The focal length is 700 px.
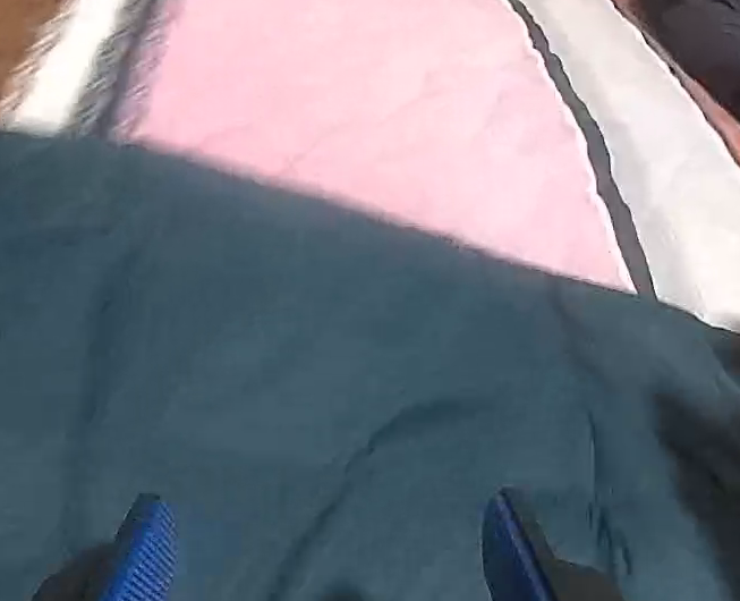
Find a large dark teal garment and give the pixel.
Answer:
(218,413)

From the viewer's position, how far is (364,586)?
0.621 ft

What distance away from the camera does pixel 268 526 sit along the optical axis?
0.188 meters

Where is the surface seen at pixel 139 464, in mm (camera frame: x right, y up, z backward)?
(-64, -45, -183)

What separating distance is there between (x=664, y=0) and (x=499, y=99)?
726mm

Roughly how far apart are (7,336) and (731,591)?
0.931 ft

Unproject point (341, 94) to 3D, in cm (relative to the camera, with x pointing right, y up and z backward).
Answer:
(-1.6, 12.7, -41.9)

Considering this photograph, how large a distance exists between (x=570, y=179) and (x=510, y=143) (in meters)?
0.056

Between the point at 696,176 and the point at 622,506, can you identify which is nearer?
the point at 622,506

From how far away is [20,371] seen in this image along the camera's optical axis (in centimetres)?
18.3

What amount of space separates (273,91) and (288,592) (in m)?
0.289

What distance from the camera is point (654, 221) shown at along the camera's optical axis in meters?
0.539

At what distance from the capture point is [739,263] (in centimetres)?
58.1

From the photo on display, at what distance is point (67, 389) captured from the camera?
187 mm

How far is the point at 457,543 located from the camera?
0.210 m

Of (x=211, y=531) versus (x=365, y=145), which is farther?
(x=365, y=145)

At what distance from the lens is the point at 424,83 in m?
0.486

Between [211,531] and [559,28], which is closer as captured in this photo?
[211,531]
